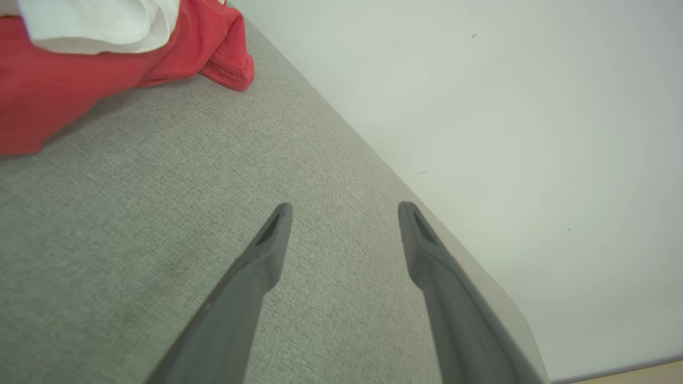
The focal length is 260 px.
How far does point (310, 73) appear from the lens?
568mm

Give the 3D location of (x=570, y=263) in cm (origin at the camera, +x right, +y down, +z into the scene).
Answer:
(66.6, 17.3, 73.0)

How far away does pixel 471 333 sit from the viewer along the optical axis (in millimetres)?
61

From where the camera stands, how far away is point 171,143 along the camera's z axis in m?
0.178

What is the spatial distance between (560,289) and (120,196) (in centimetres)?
107.5

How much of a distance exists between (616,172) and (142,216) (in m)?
0.870

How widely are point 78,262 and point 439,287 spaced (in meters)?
0.160

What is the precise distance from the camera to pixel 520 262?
75.7cm

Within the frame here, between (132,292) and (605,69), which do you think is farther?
(605,69)

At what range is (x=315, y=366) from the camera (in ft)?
0.576

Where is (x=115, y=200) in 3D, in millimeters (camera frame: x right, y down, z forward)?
(-125, -2, 140)

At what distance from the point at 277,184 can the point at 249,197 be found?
0.032 meters

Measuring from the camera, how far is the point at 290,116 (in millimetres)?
302

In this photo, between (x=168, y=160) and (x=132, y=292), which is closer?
(x=132, y=292)

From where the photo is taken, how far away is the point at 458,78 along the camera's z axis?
531 mm

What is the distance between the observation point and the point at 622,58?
1.491 ft

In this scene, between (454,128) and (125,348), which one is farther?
(454,128)

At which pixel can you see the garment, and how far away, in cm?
[80,79], 12.0 cm
